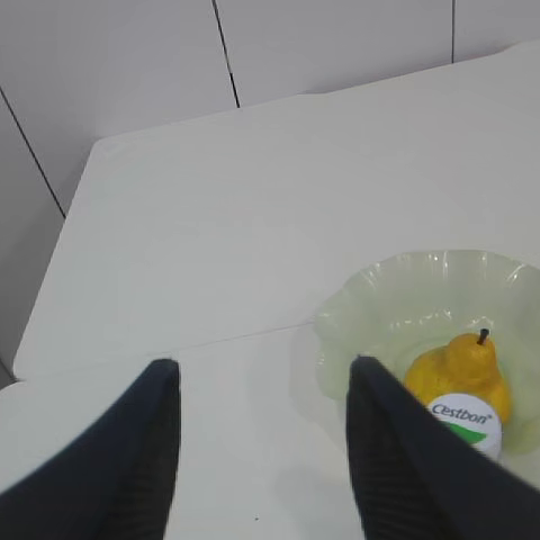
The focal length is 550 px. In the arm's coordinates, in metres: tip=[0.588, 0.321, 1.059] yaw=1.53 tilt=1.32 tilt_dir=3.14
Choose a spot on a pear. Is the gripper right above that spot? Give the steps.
Pear: pixel (460, 360)
Going straight down, the gripper lands: below the picture
Offset right in the picture: about 0.110 m
Offset up in the picture: about 0.192 m
Picture right, in the arm's axes = (cos(yaw), sin(yaw)) = (cos(1.53), sin(1.53)) = (0.041, 0.999)
Picture up, in the arm's axes = (-sin(yaw), cos(yaw)) = (-0.999, 0.041)
Move = offset right * picture right + offset up * picture up = 0.110 * (0.041, 0.999) + 0.192 * (-0.999, 0.041) = (-0.187, 0.118) m
New position = tip + move = (0.588, 0.321) + (-0.187, 0.118) = (0.401, 0.439) m
Length of the move = sqrt((-0.187)^2 + 0.118^2) = 0.221 m
Lined up (within 0.02 m)? 0.221 >= 0.02, so no
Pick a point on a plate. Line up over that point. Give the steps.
Plate: pixel (398, 293)
Going straight down, the gripper lands: below the picture
Offset right in the picture: about 0.095 m
Offset up in the picture: about 0.320 m
Picture right, in the arm's axes = (cos(yaw), sin(yaw)) = (cos(1.53), sin(1.53)) = (0.041, 0.999)
Picture up, in the arm's axes = (-sin(yaw), cos(yaw)) = (-0.999, 0.041)
Move = offset right * picture right + offset up * picture up = 0.095 * (0.041, 0.999) + 0.320 * (-0.999, 0.041) = (-0.316, 0.108) m
New position = tip + move = (0.588, 0.321) + (-0.316, 0.108) = (0.272, 0.429) m
Length of the move = sqrt((-0.316)^2 + 0.108^2) = 0.334 m
Lined up before the move (within 0.02 m)? 0.334 >= 0.02, so no
